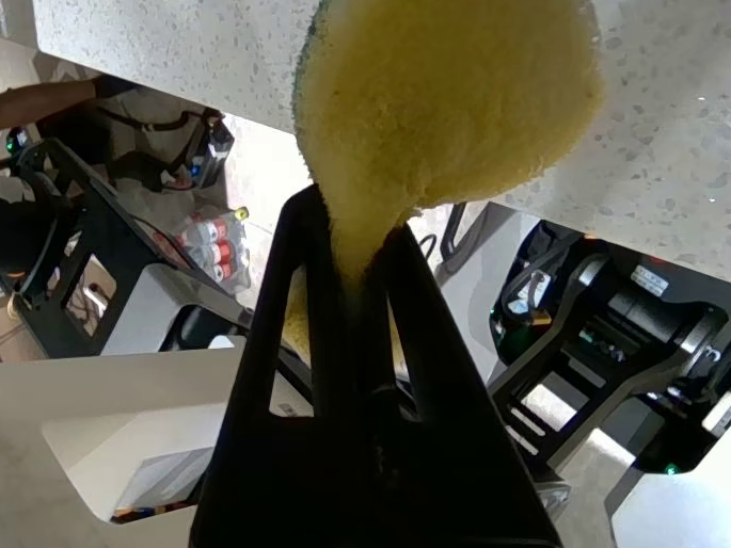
Measured from the camera, the surface at (231, 244) is 1846 mm away.
Of the surface at (62, 278) and the surface at (602, 170), the more remote from the camera is the surface at (62, 278).
Seen from the camera, the surface at (635, 485) lies at a depth of 997 mm.
As far as I can tell, the surface at (4, 211) is 527 mm from the camera.
